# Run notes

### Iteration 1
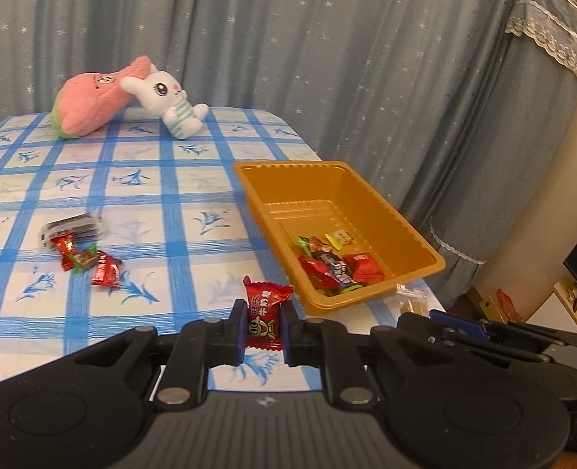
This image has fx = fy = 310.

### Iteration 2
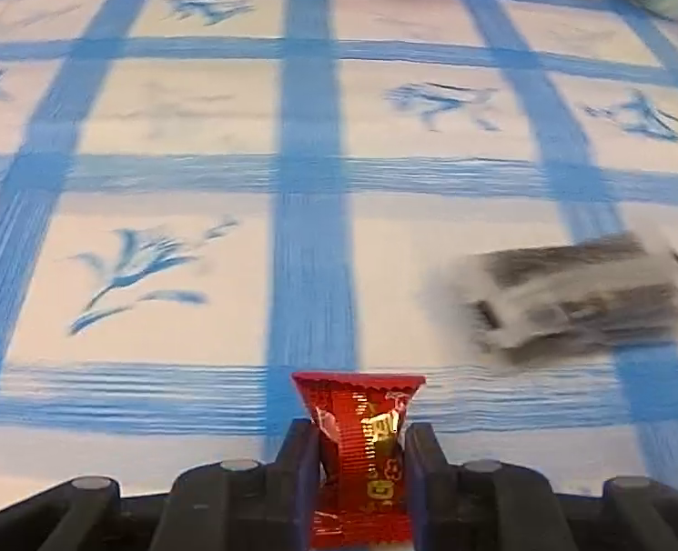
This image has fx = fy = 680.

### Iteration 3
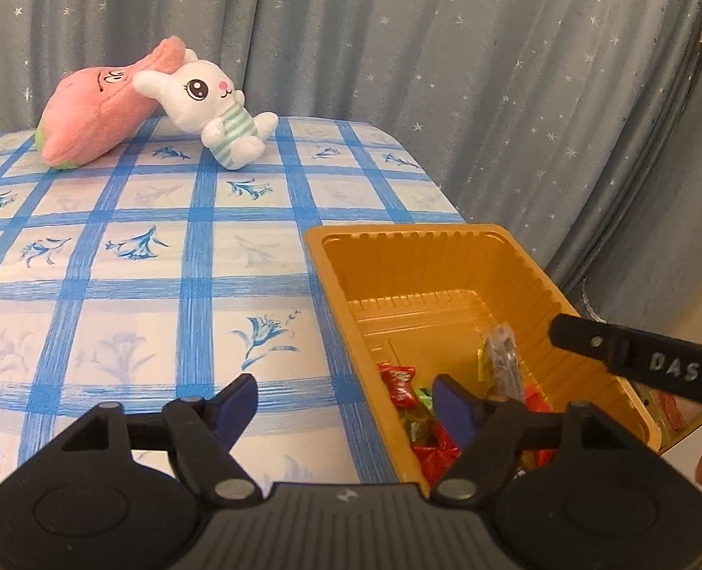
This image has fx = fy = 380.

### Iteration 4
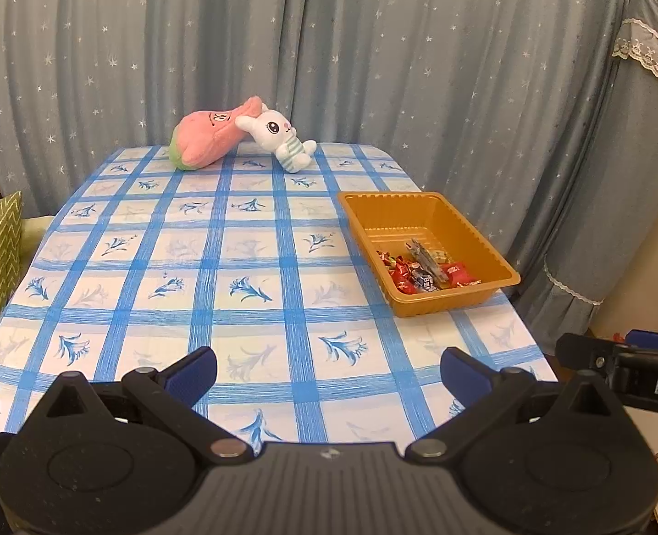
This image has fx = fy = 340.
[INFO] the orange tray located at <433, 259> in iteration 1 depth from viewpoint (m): 0.382
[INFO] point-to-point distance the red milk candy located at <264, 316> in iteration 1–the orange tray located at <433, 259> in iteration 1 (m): 0.317
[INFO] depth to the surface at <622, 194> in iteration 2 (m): 0.279
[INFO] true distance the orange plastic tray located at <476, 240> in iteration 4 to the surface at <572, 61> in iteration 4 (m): 0.968
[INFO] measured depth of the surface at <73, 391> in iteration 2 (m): 0.193
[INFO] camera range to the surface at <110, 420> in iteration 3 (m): 0.076
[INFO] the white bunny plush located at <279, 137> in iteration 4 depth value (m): 0.696
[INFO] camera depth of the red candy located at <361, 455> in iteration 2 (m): 0.152
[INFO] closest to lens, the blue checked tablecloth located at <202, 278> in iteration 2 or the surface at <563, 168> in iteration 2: blue checked tablecloth located at <202, 278> in iteration 2
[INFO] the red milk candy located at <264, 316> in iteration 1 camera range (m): 0.138
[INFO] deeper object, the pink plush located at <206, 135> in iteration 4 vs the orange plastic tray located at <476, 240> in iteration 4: pink plush
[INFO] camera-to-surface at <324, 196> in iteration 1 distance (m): 0.541
